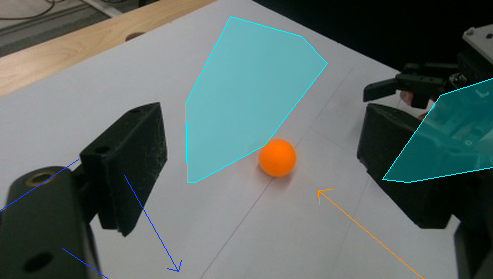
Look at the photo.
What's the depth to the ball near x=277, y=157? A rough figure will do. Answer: about 254 millimetres
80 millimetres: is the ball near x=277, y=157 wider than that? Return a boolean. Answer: false
